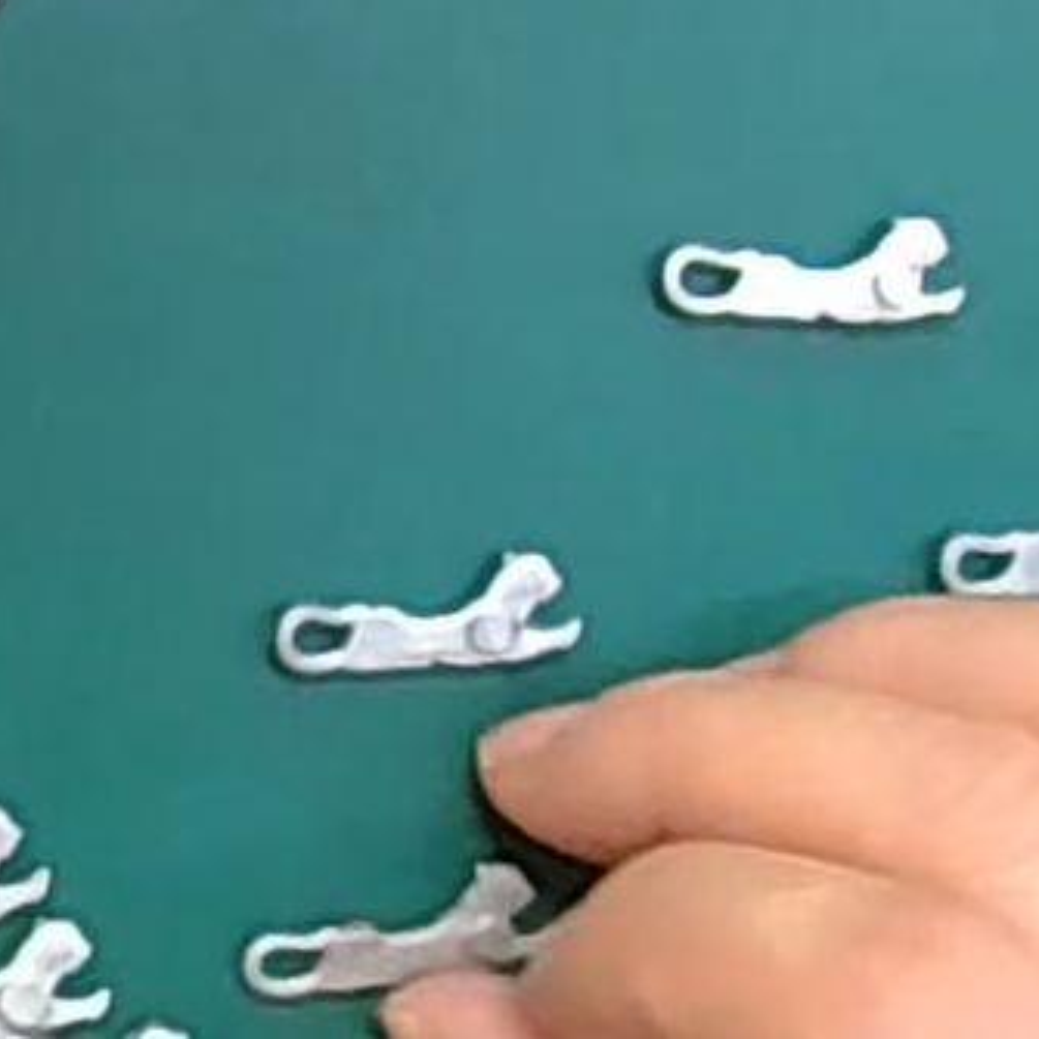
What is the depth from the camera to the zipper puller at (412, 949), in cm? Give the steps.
Opposite edges: (243, 953), (537, 900)
Physical size across the view ~ 2.8 cm
Apparent size = sqrt((537 - 243)**2 + (953 - 900)**2) = 299 px
Focal length ~ 2410 px
Distance = focal length * physical size / apparent size = 2410 * 2.8 / 299 = 22.6 cm
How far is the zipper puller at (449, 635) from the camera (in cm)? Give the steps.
Opposite edges: (272, 655), (564, 584)
Physical size across the view ~ 2.8 cm
Apparent size = sqrt((564 - 272)**2 + (655 - 584)**2) = 301 px
Distance = focal length * physical size / apparent size = 2410 * 2.8 / 301 = 22.4 cm
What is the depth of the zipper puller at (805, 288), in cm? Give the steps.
Opposite edges: (656, 292), (947, 258)
Physical size across the view ~ 2.8 cm
Apparent size = sqrt((947 - 656)**2 + (292 - 258)**2) = 293 px
Distance = focal length * physical size / apparent size = 2410 * 2.8 / 293 = 23.0 cm
